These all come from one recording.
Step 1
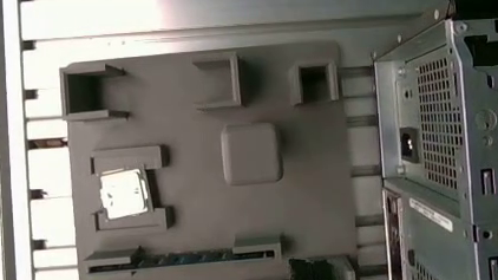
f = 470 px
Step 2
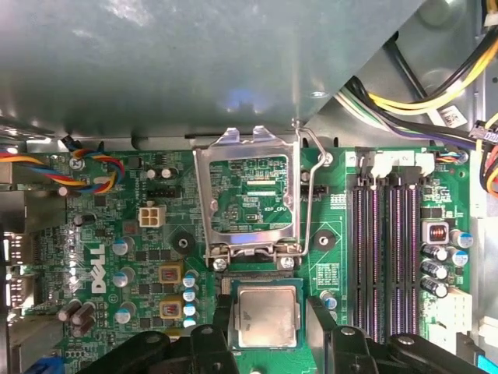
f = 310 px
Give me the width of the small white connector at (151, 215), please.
0.013 m
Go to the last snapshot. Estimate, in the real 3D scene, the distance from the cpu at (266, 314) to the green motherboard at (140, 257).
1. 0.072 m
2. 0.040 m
1. 0.072 m
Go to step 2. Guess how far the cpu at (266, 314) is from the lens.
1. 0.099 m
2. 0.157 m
2. 0.157 m
